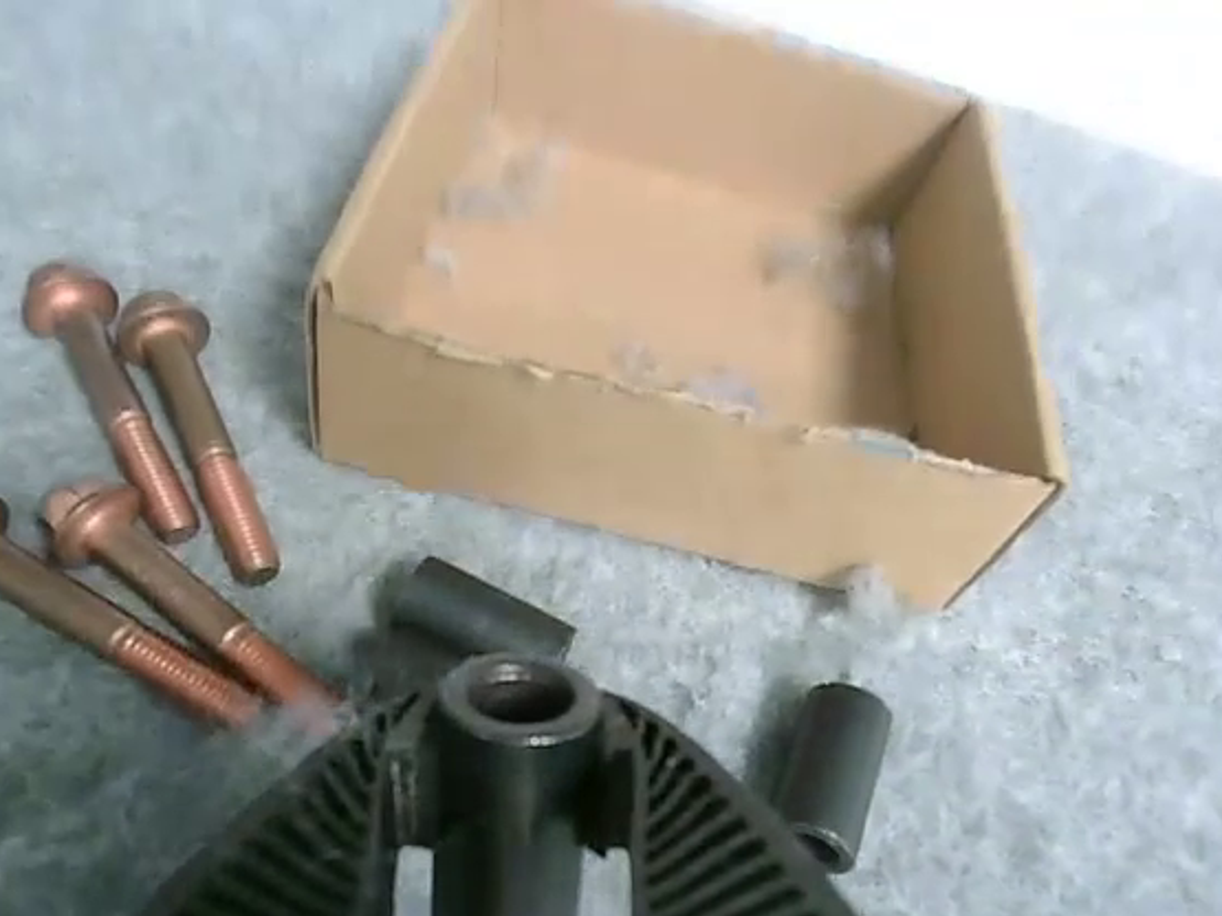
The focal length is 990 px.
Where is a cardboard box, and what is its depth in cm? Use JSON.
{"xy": [611, 463], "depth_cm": 20.5}
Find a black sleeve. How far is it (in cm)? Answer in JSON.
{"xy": [505, 846], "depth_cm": 11.2}
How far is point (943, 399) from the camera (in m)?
0.253
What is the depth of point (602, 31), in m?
0.291
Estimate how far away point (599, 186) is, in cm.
30.8
